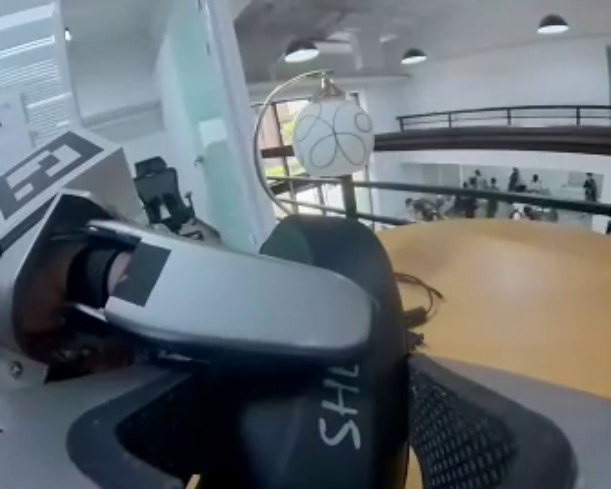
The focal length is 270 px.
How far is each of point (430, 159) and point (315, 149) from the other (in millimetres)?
6339

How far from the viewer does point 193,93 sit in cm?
212.8

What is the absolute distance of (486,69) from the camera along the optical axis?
164.21 inches

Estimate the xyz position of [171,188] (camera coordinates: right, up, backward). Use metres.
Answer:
(-1.522, 0.627, -2.911)

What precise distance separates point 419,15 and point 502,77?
197.9cm

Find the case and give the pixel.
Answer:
(306, 449)

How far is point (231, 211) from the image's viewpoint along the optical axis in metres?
2.397

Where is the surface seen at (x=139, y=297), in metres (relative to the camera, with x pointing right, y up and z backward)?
(-0.062, -0.020, -0.093)

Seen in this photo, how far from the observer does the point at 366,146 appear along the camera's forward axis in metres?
0.393

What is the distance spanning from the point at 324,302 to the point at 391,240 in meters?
0.642

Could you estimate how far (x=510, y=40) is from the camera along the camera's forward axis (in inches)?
135.31

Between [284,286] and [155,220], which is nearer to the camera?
[284,286]

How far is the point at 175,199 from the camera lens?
3019mm

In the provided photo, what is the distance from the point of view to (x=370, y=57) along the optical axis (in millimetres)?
4341

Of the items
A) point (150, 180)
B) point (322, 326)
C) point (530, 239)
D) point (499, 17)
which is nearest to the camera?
point (322, 326)

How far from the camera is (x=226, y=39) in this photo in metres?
1.534

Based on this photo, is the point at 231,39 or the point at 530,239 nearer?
the point at 530,239

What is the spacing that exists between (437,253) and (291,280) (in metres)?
0.583
